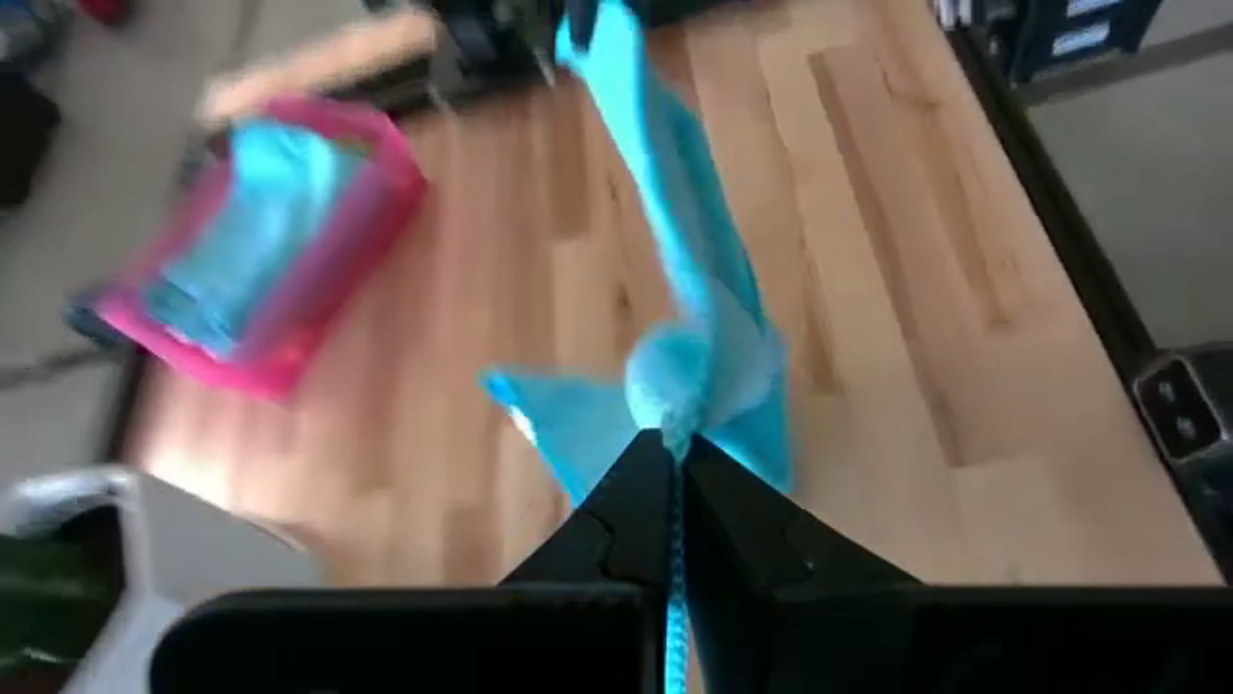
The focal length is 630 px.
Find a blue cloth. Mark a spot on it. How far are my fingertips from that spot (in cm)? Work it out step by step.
Where the fingertips would meet: at (679, 461), depth: about 11.0 cm
Blue cloth: at (203, 297), depth: about 48.4 cm
Ahead = object depth - fingertip depth = 48.4 - 11.0 = 37.4 cm
Right of the fingertips: about -33.7 cm
Down from the fingertips: about -6.2 cm
Total distance = sqrt(ahead^2 + right^2 + down^2) = sqrt(37.4^2 + (-33.7)^2 + (-6.2)^2) = 50.7 cm
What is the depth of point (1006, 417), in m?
0.332
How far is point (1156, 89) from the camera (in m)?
1.204
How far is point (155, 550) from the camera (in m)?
0.308
